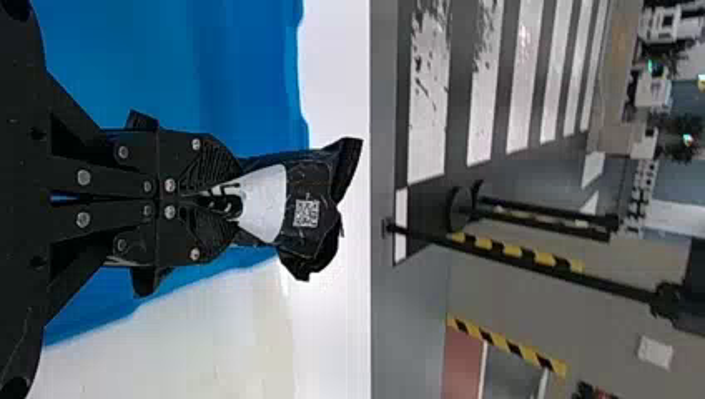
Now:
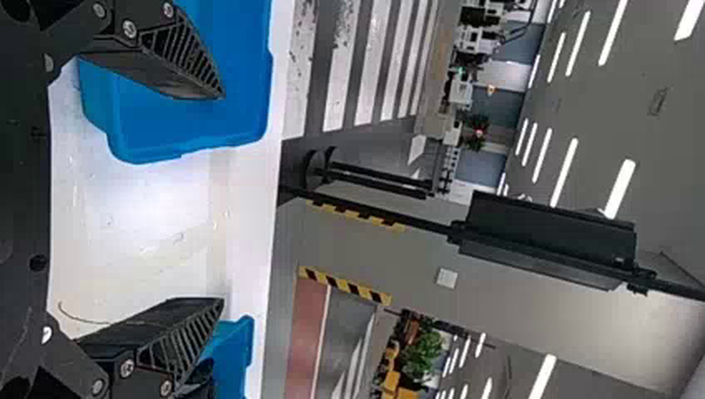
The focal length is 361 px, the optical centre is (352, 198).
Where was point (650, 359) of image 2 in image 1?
out of view
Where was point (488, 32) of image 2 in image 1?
[690, 10]
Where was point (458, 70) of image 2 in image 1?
[646, 66]
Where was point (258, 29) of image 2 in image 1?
[279, 90]
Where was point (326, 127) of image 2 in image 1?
[471, 160]
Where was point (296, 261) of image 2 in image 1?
[444, 310]
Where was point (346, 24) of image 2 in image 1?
[487, 43]
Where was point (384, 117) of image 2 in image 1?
[545, 137]
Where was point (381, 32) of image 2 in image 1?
[533, 43]
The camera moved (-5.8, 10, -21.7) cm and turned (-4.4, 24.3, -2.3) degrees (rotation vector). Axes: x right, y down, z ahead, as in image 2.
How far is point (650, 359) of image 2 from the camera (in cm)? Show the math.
In image 1: out of view, so can't triangulate
Estimated depth: about 222.9 cm
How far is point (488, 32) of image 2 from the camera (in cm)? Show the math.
In image 1: (690, 10)
Lens distortion: small
With the camera's turn undone = (690, 10) rotated by (4.4, -24.3, 2.3) degrees = (487, 32)
Shift in x = 487 - 488 = -1 px, too small to triangulate
Estimated depth: about 891.1 cm
